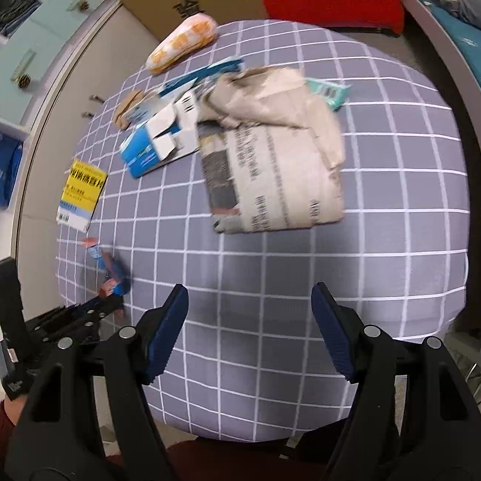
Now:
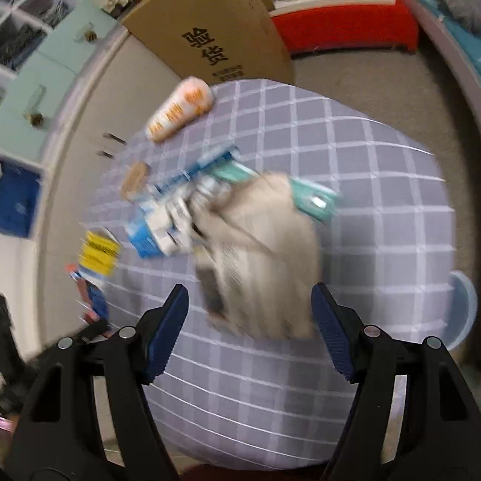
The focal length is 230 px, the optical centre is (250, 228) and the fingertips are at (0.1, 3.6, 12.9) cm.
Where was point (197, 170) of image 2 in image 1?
[205, 75]
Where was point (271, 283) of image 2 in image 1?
[295, 157]
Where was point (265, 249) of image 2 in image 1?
[287, 120]
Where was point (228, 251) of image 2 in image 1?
[243, 132]
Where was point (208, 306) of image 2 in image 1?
[214, 205]
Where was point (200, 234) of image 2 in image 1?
[214, 109]
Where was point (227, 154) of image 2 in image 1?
[236, 64]
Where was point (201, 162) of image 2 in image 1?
[210, 67]
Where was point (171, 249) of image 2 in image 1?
[173, 154]
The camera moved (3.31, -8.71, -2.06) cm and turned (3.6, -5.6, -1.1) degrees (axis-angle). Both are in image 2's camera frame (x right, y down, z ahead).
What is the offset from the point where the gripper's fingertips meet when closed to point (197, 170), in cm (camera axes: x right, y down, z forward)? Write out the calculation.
In image 1: (205, 75)
Lens distortion: too large to triangulate
Depth by eye ≈ 22.6 cm
Right of the camera ≈ -5.5 cm
Down from the camera ≈ -6.0 cm
Offset = (right, down, depth) - fingertips = (-5.5, -6.0, 22.6) - (0.1, 3.6, 12.9) = (-5.6, -9.6, 9.7) cm
Between the fingers? no
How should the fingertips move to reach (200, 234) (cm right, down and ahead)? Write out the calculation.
In image 1: (214, 109)
Lens distortion: too large to triangulate
Depth by eye ≈ 19.0 cm
Right of the camera = (x - centre x) · depth / focal length = (200 - 250) · 19.0 / 230 = -4.1 cm
Down from the camera = (y - centre y) · depth / focal length = (234 - 228) · 19.0 / 230 = 0.5 cm
Offset = (right, down, depth) - fingertips = (-4.1, 0.5, 19.0) - (0.1, 3.6, 12.9) = (-4.2, -3.1, 6.1) cm
Between the fingers? no
